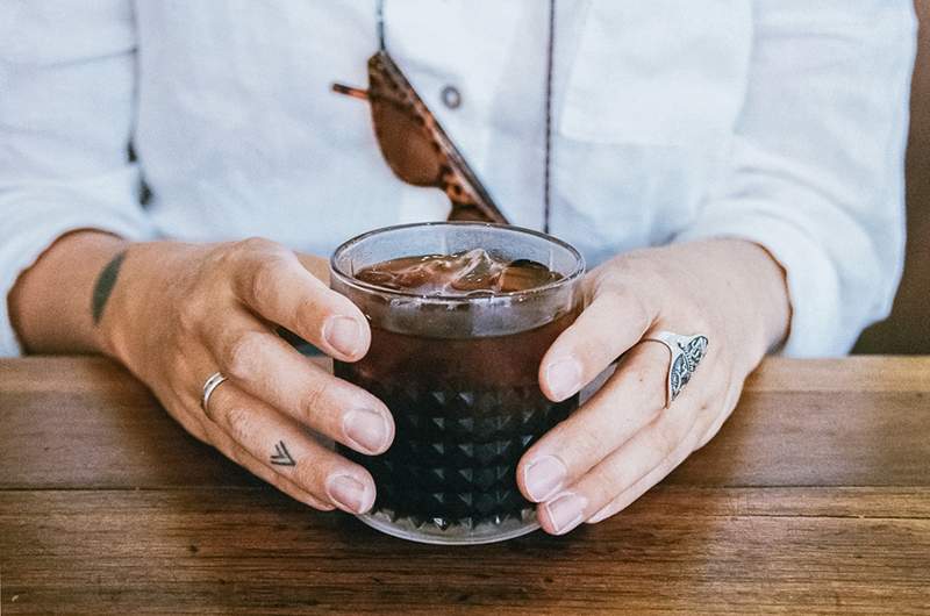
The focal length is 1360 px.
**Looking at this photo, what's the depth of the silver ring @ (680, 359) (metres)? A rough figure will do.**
approx. 0.40 metres

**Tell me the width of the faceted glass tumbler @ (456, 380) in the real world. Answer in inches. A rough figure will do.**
approx. 3 inches

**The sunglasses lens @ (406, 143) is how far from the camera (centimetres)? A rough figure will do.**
approx. 57 centimetres

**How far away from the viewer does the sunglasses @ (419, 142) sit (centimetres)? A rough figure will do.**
approx. 57 centimetres

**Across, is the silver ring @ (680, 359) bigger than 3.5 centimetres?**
no

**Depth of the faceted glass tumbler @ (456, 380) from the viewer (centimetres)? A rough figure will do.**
approx. 36 centimetres

